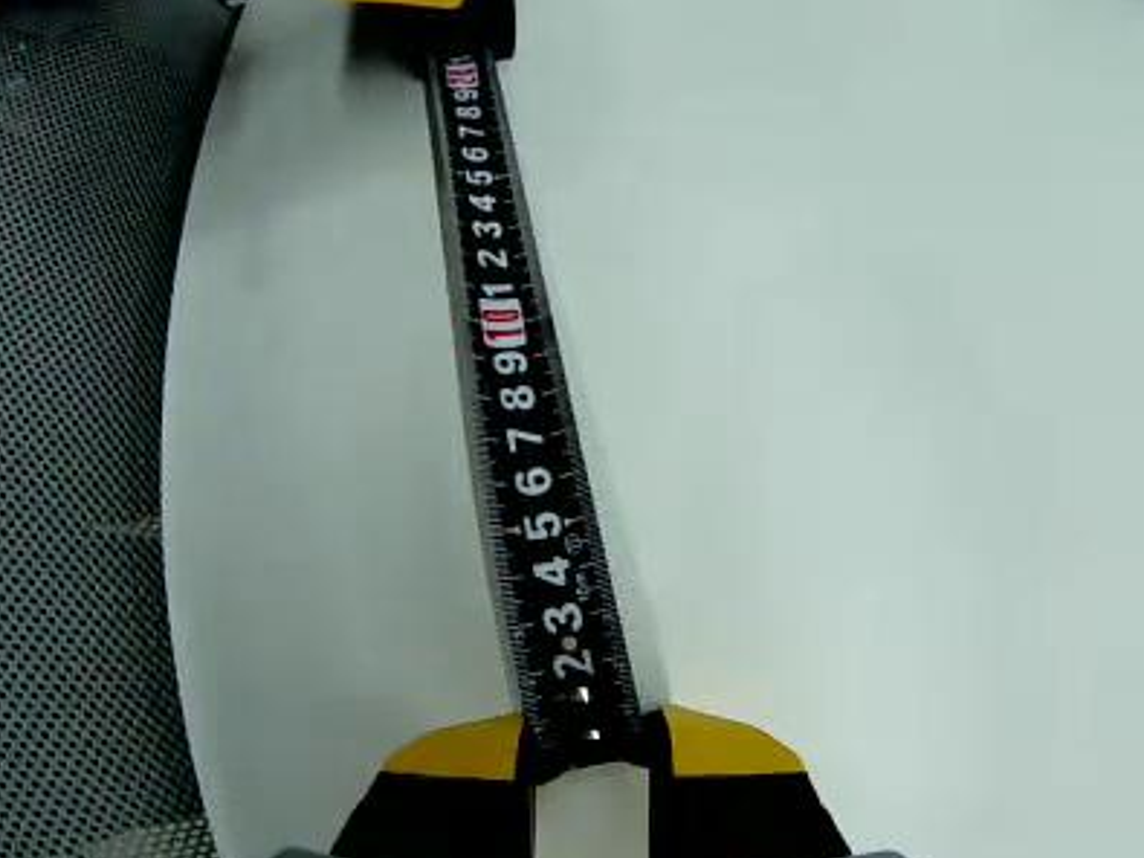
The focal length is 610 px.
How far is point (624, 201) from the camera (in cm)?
16.6
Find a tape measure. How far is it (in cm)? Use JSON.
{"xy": [566, 644], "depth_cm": 11.1}
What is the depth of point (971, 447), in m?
0.14
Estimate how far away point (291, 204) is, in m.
0.18
